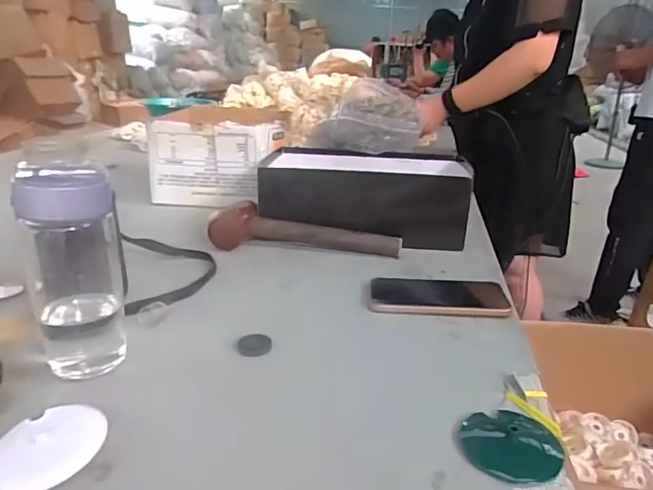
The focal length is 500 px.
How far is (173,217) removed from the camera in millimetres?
883

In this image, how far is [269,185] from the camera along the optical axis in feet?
2.471

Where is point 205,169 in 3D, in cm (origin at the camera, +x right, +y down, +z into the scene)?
(-21.5, -13.5, 91.2)

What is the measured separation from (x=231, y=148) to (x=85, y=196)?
49.5cm

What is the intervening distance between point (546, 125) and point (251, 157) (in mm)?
680

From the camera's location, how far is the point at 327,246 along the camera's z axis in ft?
2.402

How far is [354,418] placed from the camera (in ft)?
1.415

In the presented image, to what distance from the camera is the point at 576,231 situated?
2.117m

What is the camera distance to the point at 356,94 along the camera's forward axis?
889 millimetres

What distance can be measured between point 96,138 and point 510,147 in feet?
3.655

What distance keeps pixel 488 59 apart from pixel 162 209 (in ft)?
2.502

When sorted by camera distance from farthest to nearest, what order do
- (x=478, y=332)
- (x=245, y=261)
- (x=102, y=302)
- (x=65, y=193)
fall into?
(x=245, y=261) > (x=478, y=332) > (x=102, y=302) > (x=65, y=193)

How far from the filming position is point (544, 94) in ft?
3.543

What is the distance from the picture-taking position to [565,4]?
99.7 centimetres

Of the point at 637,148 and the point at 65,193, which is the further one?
the point at 637,148

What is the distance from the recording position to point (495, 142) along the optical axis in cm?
116.0

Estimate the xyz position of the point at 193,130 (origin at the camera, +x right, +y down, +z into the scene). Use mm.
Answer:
(-228, -197, 884)

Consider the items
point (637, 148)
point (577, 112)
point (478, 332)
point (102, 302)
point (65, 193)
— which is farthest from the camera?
point (637, 148)

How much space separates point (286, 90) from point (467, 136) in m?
0.546

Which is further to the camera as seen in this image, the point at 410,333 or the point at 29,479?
the point at 410,333

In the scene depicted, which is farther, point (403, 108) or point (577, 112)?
point (577, 112)

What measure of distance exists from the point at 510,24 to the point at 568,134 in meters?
0.286

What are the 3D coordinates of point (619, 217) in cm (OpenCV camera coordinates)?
(93.7, -8.9, 153.8)
